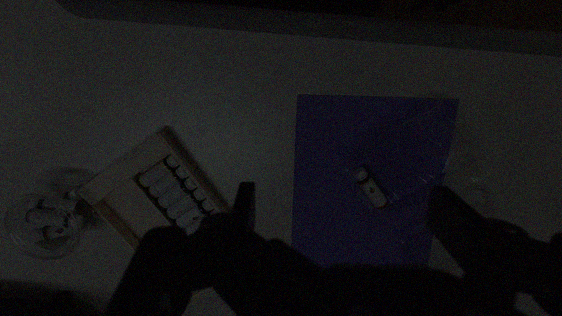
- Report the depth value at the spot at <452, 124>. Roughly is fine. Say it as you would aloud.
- five hundred twenty-six millimetres
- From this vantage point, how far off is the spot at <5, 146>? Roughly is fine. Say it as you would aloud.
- five hundred fifty millimetres
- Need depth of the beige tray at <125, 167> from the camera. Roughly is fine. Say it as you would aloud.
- five hundred thirty-two millimetres
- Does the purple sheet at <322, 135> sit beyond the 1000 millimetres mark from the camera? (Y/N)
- N
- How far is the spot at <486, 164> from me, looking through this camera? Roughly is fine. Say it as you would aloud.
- five hundred fifty millimetres
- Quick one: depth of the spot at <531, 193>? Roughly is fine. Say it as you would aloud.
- five hundred sixty-seven millimetres
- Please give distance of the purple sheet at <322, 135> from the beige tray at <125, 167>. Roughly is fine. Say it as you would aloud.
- three hundred twenty-nine millimetres
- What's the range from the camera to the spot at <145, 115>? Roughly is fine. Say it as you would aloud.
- five hundred thirty millimetres
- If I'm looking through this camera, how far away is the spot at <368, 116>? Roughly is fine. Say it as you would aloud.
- five hundred twenty-five millimetres
